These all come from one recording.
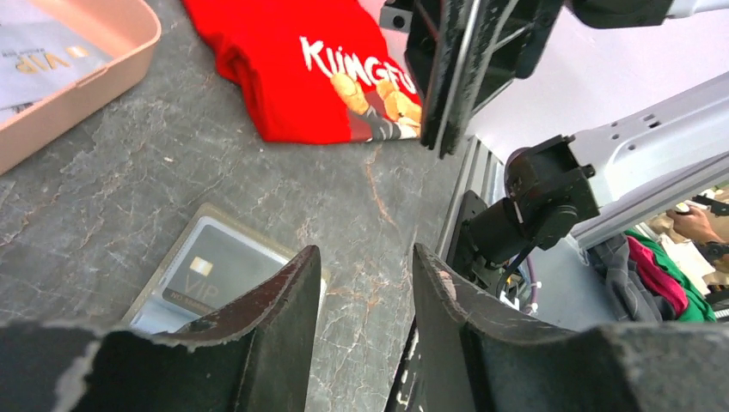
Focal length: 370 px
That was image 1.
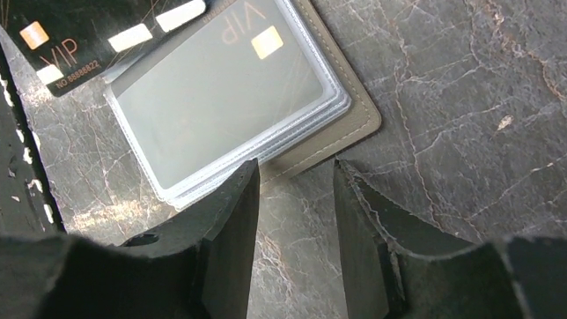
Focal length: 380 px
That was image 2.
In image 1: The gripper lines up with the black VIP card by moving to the left.
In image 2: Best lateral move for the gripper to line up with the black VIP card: left.
